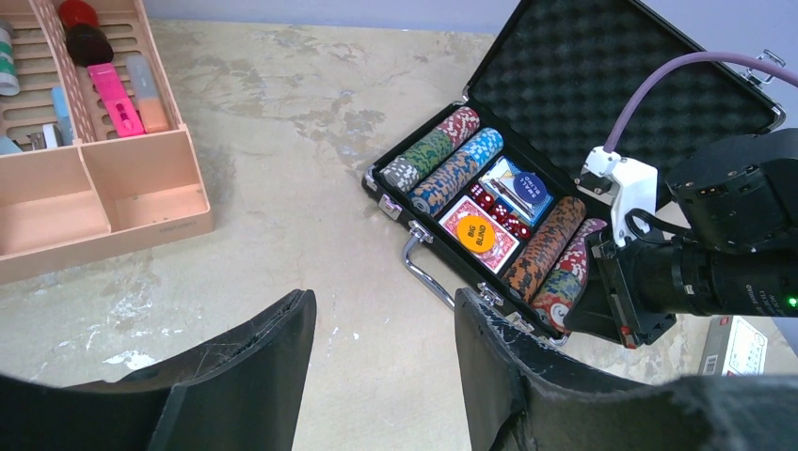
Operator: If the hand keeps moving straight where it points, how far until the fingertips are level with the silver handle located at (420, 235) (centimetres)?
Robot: about 22.1 cm
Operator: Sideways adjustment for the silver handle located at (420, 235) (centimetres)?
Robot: right: 2.5 cm
